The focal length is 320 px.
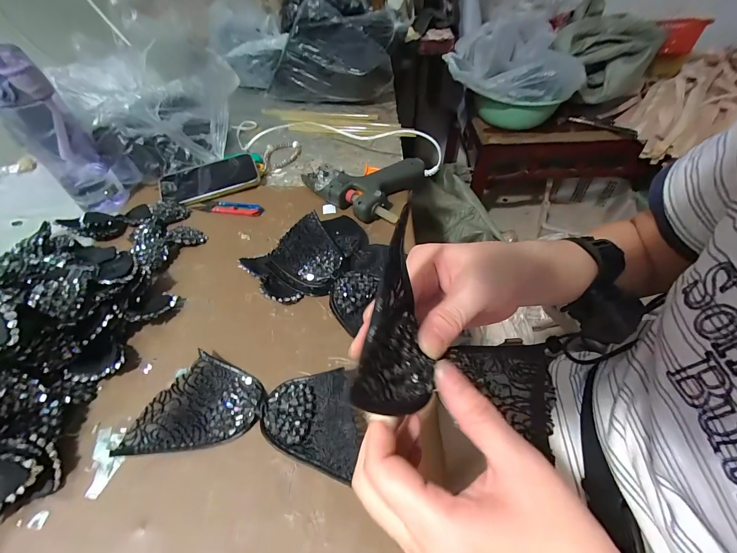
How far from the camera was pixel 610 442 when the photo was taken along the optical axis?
0.897 ft

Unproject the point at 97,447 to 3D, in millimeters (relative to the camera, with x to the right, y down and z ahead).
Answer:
(-246, 155, 294)

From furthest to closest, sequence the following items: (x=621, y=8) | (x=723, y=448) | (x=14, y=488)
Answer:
(x=621, y=8) → (x=14, y=488) → (x=723, y=448)

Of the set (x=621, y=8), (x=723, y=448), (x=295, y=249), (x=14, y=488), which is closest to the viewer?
(x=723, y=448)

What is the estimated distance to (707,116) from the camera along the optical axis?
1.042 m

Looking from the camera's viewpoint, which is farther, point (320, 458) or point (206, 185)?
point (206, 185)

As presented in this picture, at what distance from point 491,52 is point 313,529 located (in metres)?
1.135

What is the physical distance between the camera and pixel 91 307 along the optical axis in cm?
33.7

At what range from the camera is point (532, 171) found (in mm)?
1265

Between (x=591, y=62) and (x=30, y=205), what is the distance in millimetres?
1496

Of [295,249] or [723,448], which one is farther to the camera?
[295,249]

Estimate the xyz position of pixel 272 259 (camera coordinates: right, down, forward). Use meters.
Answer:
(-0.118, -0.021, 0.396)

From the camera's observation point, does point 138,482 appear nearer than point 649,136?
Yes

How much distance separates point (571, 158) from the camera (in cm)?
118.9

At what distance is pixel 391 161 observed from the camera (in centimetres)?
63.0

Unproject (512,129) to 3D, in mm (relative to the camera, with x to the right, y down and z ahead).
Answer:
(497, -506, 1116)

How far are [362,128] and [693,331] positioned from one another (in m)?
0.622

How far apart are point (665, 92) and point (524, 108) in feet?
1.815

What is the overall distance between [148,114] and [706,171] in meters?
0.667

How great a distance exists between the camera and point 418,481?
0.157 m

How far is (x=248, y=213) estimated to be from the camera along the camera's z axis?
19.93 inches

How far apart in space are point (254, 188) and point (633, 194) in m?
1.542

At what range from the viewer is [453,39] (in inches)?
39.70
